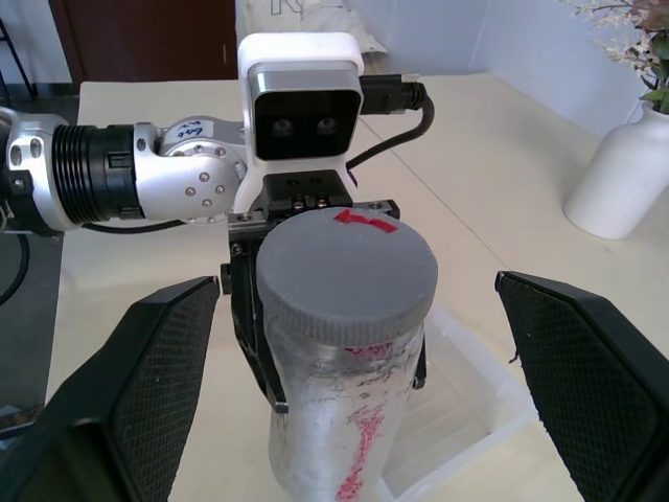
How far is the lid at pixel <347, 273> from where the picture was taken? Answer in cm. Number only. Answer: 9.8
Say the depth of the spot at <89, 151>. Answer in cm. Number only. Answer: 21.4
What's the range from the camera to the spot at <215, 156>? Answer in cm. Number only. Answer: 22.4
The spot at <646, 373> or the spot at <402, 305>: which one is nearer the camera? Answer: spot at <646, 373>
